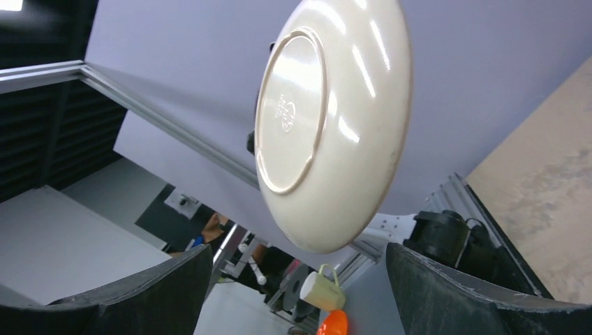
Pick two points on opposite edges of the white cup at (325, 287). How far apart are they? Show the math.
Actual size ≈ 12.5 cm
Edge pixels: (306, 278), (345, 297)
Apparent size = √((345 - 306)² + (297 - 278)²) = 43 px
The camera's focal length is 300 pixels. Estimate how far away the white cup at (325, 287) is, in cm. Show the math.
Distance from the camera = focal length · actual size / apparent size = 300 · 12.5 / 43 = 87.2 cm
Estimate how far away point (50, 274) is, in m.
2.44
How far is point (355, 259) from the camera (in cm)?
96.0
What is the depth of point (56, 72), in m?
0.67
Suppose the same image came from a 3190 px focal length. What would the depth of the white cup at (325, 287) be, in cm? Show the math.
Distance from the camera = focal length · actual size / apparent size = 3190 · 12.5 / 43 = 927.3 cm
